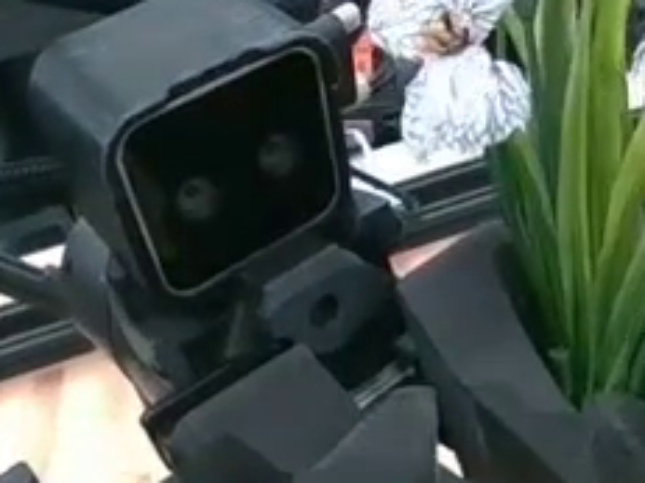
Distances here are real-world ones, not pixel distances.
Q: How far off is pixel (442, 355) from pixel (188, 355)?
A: Approx. 0.051 metres
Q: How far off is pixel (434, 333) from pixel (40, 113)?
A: Approx. 0.084 metres
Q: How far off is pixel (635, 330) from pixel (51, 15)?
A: Approx. 0.147 metres
